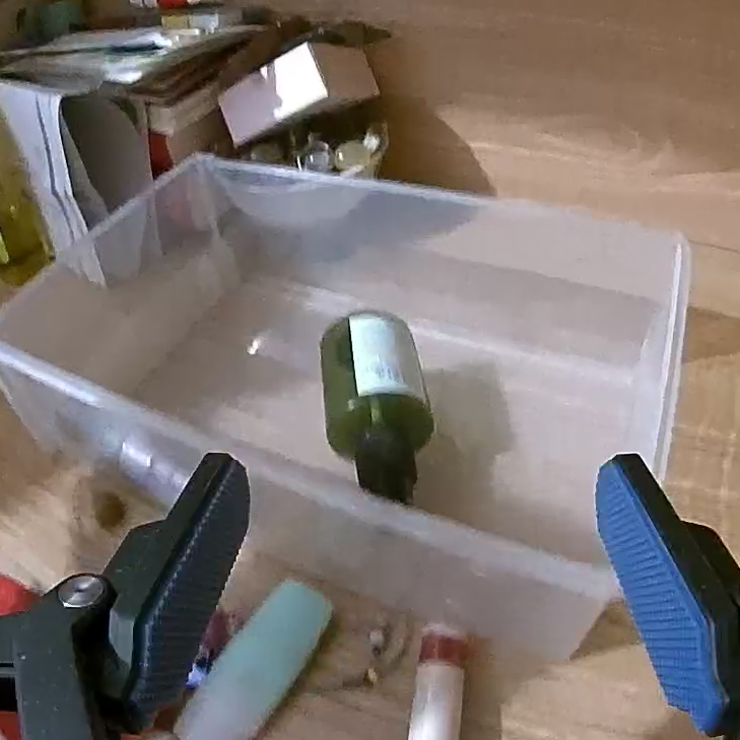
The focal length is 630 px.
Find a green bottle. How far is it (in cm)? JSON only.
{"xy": [376, 403], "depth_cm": 22.4}
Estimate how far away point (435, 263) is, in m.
0.299
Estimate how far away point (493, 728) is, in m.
0.168
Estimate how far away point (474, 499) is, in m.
0.240
